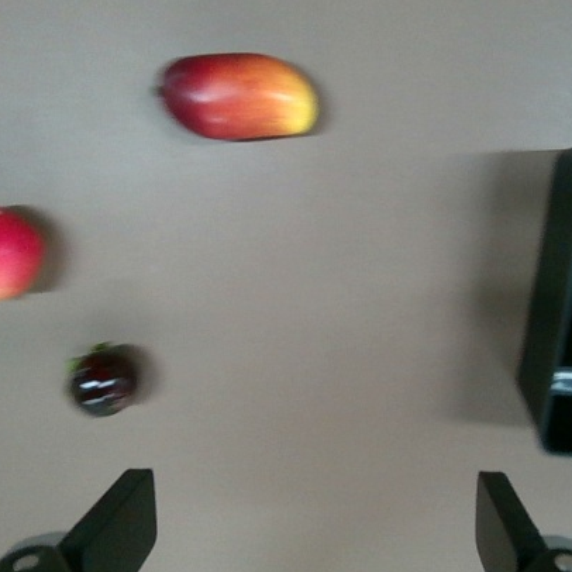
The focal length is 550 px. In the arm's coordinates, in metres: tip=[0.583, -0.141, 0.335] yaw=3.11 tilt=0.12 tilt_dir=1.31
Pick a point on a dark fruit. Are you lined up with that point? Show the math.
Dark fruit: at (104, 379)
Where the gripper would land: (348, 286)
Error right in the image ≈ -0.212 m
Error up in the image ≈ -0.072 m
Image right, in the arm's axes = (cos(yaw), sin(yaw)) = (cos(3.11), sin(3.11)) = (-1.000, 0.032)
Image up, in the arm's axes = (-sin(yaw), cos(yaw)) = (-0.032, -1.000)
Move = error right × image right + error up × image up = -0.212 × (-1.000, 0.032) + (-0.072) × (-0.032, -1.000) = (0.214, 0.065) m
New position = tip + move = (0.583, -0.141) + (0.214, 0.065) = (0.797, -0.076) m
Length of the move = √(0.214² + 0.065²) = 0.224 m
Lined up (within 0.02 m)? 0.224 ≥ 0.02, so no
